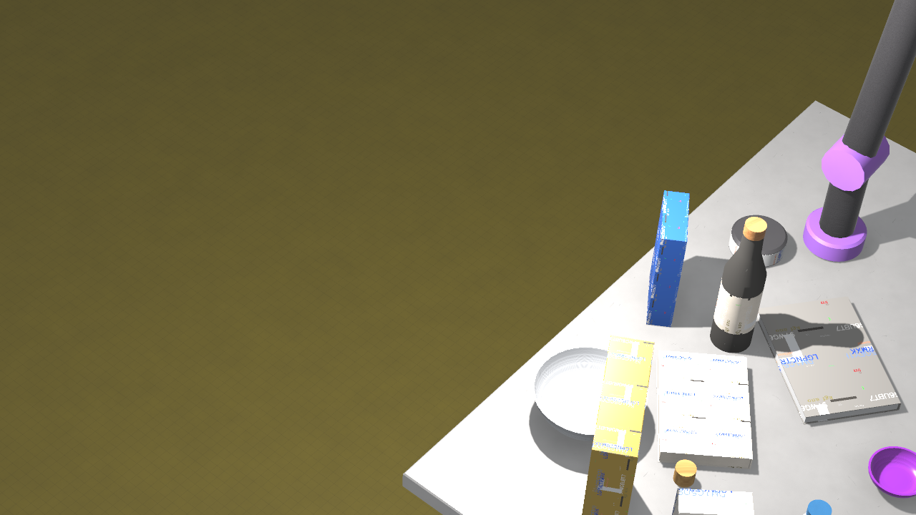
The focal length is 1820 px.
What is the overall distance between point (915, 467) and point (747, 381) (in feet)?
0.839

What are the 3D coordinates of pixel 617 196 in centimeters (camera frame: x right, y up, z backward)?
(34.9, 13.4, -398.6)

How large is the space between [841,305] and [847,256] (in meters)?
0.108

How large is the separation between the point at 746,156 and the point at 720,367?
5.242 feet

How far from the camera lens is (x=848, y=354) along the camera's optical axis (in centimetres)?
260.6

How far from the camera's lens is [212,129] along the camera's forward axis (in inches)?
160.72

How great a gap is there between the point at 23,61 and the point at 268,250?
33.38 inches

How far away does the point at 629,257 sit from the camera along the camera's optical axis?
151.77 inches

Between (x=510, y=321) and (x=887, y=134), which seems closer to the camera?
(x=510, y=321)

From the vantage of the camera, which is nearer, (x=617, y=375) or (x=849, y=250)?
(x=617, y=375)

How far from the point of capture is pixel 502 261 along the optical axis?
383.1 cm

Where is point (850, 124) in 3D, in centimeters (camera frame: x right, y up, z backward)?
(56.3, 19.0, -260.8)

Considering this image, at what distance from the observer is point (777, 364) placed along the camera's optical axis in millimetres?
2607

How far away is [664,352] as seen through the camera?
8.477 feet

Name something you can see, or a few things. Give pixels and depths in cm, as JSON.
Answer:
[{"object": "book", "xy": [703, 410], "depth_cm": 251.3}, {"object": "box", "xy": [668, 258], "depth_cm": 255.0}]

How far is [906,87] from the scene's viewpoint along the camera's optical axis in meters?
4.289

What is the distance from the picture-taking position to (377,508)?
3.371m

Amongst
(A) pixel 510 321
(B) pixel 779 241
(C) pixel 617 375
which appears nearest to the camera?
(C) pixel 617 375
